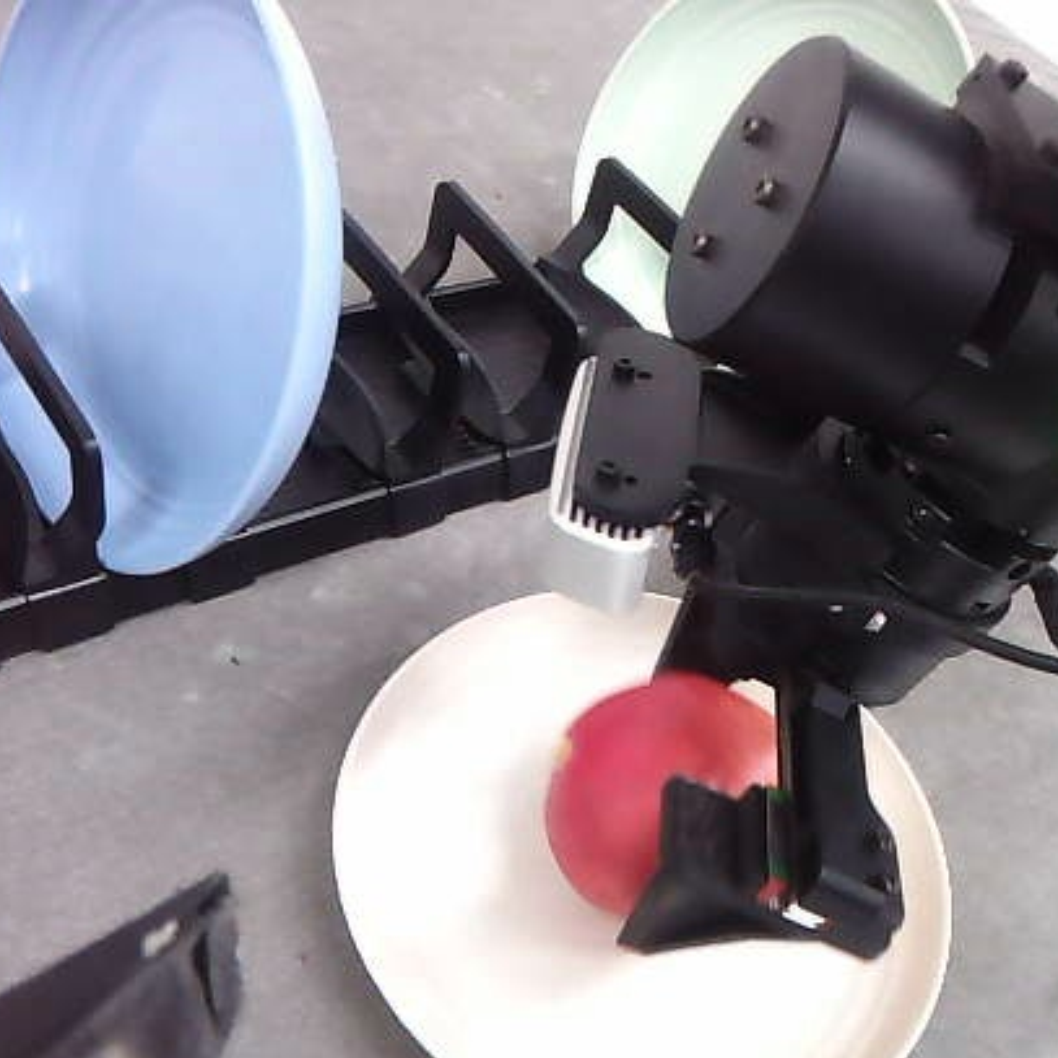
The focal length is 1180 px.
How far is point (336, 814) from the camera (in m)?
0.36
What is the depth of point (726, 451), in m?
0.26
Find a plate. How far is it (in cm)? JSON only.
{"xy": [729, 1051], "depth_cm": 36.3}
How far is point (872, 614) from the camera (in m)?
0.29
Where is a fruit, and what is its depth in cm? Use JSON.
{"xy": [677, 726], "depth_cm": 34.4}
